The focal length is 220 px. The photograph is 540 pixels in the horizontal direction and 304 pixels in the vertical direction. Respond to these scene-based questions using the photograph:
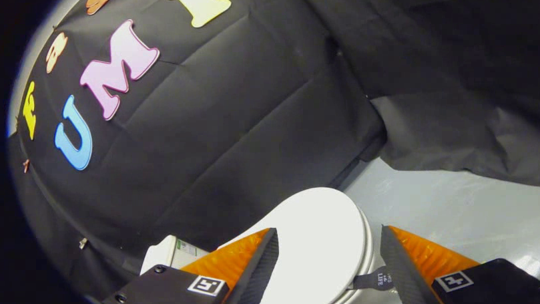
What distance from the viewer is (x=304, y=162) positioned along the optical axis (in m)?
0.855

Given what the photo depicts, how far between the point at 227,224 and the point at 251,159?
366 mm

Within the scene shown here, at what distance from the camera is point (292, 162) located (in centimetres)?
84.5

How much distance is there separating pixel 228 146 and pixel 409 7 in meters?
0.765

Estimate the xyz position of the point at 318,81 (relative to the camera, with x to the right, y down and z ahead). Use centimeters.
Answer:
(16.6, -29.7, 75.4)

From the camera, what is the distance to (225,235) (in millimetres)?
930

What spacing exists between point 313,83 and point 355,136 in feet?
1.099

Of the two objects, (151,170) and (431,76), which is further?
(151,170)

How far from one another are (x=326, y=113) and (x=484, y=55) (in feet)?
1.979

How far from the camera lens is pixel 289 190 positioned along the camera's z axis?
0.885 meters

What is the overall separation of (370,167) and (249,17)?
3.100ft

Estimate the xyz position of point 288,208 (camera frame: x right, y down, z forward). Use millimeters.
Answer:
(39, 154, 503)

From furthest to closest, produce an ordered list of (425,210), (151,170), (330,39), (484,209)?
(151,170), (330,39), (425,210), (484,209)

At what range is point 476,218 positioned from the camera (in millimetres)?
392

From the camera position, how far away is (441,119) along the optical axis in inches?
22.03

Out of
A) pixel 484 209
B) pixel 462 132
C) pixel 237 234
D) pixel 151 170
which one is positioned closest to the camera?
pixel 484 209

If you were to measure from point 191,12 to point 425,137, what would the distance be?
3.465 feet

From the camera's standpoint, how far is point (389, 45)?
527mm

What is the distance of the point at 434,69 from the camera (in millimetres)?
449

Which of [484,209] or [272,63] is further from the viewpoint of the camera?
[272,63]

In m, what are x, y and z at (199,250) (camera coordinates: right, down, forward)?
(-0.240, 0.338, 0.593)

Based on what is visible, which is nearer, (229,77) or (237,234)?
(229,77)

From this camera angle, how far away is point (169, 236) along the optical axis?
1.894 ft
